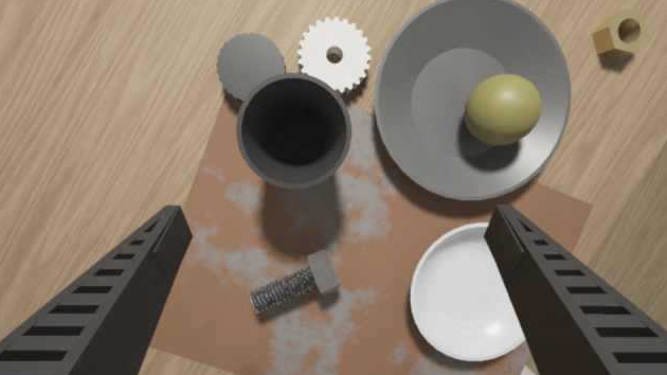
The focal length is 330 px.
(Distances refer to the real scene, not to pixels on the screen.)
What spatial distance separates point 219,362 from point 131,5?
0.988 feet

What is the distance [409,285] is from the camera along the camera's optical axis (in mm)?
292

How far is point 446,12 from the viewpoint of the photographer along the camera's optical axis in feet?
0.844

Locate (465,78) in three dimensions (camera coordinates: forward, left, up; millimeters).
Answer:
(278, -111, 92)

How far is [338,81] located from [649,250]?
1677 mm

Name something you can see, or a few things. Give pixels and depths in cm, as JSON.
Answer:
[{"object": "ball", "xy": [503, 109], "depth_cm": 23.0}, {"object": "cup", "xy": [293, 130], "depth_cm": 27.1}, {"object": "bowl", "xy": [464, 298], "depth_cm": 29.3}, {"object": "gear", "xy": [339, 45], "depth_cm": 25.6}, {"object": "bolt", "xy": [298, 283], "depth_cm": 26.2}, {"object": "plate", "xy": [443, 83], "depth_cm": 27.6}]

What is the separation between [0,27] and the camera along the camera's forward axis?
0.253 m

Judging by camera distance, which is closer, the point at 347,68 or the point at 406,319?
the point at 347,68

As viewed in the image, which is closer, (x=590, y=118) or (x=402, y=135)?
(x=402, y=135)

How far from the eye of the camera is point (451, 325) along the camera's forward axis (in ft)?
0.950

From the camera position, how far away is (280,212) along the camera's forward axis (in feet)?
0.915

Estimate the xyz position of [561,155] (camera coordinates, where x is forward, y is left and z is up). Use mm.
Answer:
(294, -204, 29)

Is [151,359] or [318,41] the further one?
[151,359]

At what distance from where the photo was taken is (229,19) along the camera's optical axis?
0.265 meters

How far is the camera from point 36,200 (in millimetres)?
265

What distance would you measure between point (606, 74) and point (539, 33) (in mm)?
86

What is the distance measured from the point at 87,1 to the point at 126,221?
0.174 m

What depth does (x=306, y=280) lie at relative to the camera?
26.2cm
